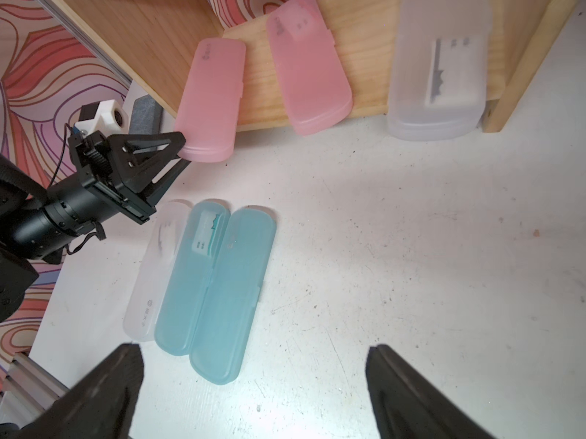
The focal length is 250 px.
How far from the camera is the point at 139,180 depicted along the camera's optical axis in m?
0.24

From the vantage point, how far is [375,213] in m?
0.32

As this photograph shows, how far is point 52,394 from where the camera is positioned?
1.282 ft

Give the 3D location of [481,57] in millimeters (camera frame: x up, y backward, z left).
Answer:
(136, -249, -167)

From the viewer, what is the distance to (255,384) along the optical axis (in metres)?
0.30

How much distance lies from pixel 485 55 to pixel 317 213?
0.698ft

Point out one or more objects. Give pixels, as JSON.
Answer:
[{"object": "clear case", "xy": [150, 273]}]

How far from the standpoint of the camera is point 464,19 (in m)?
0.27

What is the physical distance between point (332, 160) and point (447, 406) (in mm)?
314

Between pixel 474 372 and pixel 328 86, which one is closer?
pixel 474 372

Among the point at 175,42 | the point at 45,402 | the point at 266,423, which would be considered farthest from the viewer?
the point at 45,402

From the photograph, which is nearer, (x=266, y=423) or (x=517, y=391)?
(x=517, y=391)

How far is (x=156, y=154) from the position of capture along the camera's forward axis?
0.838 feet

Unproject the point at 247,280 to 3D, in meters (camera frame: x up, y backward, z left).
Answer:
(-0.078, -0.331, 0.064)

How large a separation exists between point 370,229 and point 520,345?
6.07 inches

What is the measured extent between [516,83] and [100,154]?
0.40 metres

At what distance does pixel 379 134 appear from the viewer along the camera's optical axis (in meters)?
0.35

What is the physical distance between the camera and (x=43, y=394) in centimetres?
39.6
